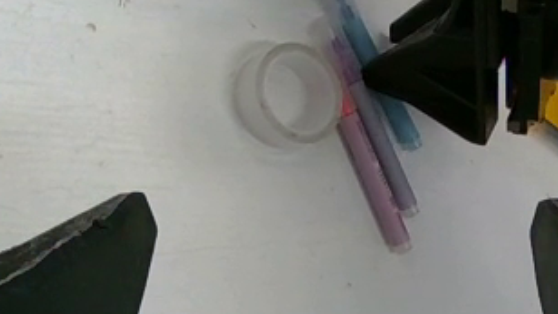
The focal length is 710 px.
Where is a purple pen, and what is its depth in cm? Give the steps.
Pixel: (352, 133)
Endpoints: (342, 108), (401, 250)
Size in the image = sqrt((401 - 342)^2 + (250 - 108)^2) = 154 px
Actual size ≈ 8.3 cm
Distance from the camera = focal length * actual size / size in the image = 710 * 8.3 / 154 = 38.3 cm
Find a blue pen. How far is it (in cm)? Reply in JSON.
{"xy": [339, 6], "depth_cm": 38.9}
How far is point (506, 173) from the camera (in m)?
0.467
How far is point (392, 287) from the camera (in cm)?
38.4
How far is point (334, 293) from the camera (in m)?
0.358
